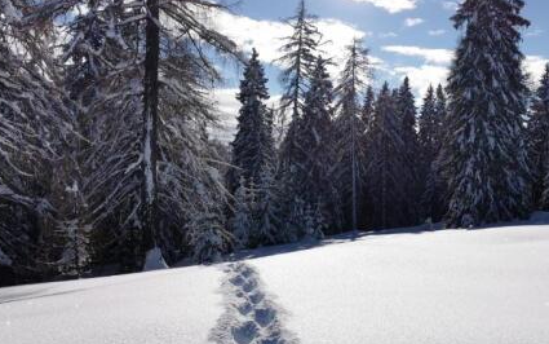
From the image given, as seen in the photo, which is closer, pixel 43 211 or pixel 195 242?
pixel 43 211

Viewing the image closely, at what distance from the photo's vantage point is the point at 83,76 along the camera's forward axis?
1985 centimetres

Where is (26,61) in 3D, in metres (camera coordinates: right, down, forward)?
(-5.98, -2.68, 11.45)

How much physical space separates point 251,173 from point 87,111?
21.3 meters

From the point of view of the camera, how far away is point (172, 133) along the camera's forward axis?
1265 cm

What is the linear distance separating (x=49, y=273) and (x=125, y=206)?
2865mm

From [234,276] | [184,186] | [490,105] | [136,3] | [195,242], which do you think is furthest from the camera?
[195,242]

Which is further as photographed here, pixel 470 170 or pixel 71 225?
pixel 470 170

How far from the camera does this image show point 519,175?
68.6ft

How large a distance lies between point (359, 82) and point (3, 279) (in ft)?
86.4

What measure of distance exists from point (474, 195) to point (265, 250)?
10282 millimetres

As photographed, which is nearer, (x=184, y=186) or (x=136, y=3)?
(x=136, y=3)

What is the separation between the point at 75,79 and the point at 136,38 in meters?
9.99

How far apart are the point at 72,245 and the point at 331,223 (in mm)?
18398

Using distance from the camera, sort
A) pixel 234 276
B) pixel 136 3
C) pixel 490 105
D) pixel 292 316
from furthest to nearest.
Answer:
pixel 490 105 → pixel 136 3 → pixel 234 276 → pixel 292 316

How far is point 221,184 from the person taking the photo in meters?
12.6

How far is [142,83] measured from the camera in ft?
38.3

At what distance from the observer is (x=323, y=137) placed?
102 feet

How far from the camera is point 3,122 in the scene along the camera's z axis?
33.7ft

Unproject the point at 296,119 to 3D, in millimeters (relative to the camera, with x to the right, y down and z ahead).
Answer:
(1524, -3505, 30087)

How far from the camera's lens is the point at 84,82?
19620 mm

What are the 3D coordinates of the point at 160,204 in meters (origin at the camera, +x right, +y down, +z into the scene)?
(-3.60, 1.05, 14.75)

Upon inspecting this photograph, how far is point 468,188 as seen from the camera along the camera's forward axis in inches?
806
